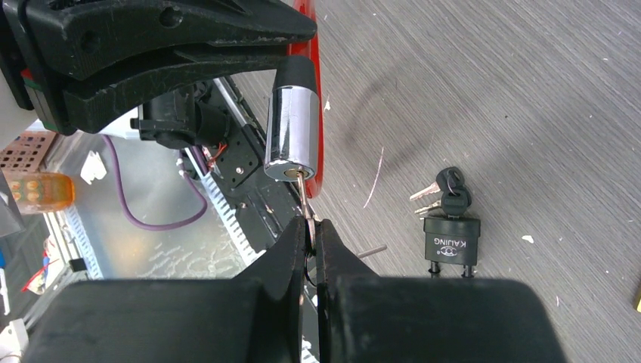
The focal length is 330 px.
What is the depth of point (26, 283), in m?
2.460
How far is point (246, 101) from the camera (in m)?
0.503
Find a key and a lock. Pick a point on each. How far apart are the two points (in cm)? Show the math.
Key: pixel (455, 200), depth ≈ 34.6 cm
Lock: pixel (453, 234), depth ≈ 33.9 cm
Gap across the image ≈ 3.5 cm
Depth gap = 34.6 − 33.9 = 0.7 cm
Distance = √(gap across the image² + depth gap²) = √(3.5² + 0.7²) = 3.6 cm
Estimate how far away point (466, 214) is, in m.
0.359
